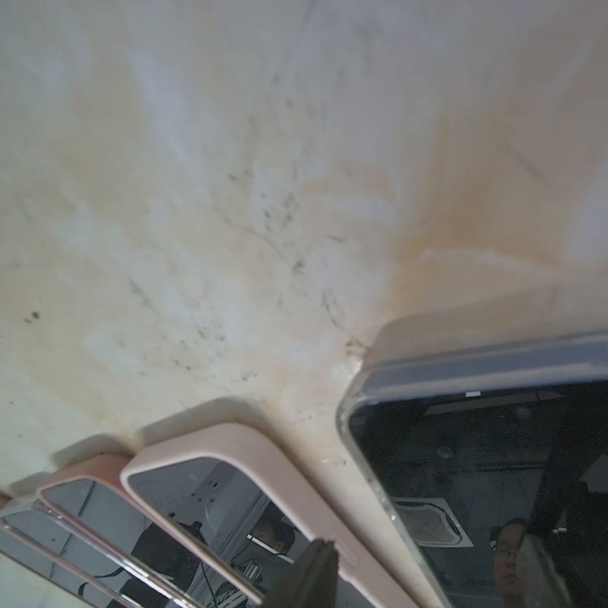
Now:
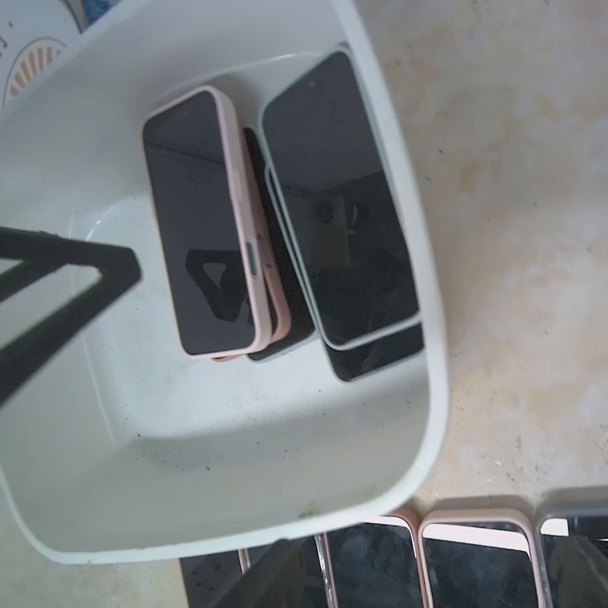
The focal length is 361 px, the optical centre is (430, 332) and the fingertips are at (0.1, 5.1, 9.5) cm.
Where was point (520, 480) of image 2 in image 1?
[197, 363]
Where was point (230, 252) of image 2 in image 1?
out of view
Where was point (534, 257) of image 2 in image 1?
out of view
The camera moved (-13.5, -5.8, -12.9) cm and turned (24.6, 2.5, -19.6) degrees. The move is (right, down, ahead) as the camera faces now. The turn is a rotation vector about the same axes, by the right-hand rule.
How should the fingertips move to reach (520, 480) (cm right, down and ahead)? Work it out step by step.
In image 1: (197, 363)
Lens distortion: small
With the camera's turn undone = (197, 363) rotated by (-24.6, -2.5, 19.6) degrees = (128, 436)
Shift in x = 128 − 520 = -392 px
Pixels from centre = 128 − 430 = -302 px
Depth = (focal length × move right − pixels from centre × move ahead) ÷ shift = (361 × (-13.5) − (-302) × (-12.9)) ÷ (-392) = (-4873.5 − 3895.8) ÷ (-392) = -8769.3 ÷ (-392) = 22.4 cm
Right of the camera ≈ 5.6 cm
Down from the camera ≈ 8.5 cm
Offset = (right, down, depth) − fingertips = (5.6, 8.5, 22.4) − (0.1, 5.1, 9.5) = (5.5, 3.4, 12.9) cm
Between the fingers? no
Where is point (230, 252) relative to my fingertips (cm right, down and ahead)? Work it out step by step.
In image 1: out of view, so can't triangulate
Depth ≈ 23.0 cm
Right of the camera ≈ -12.7 cm
Down from the camera ≈ -4.8 cm
Offset = (right, down, depth) − fingertips = (-12.7, -4.8, 23.0) − (0.1, 5.1, 9.5) = (-12.8, -9.9, 13.5) cm
Between the fingers? no
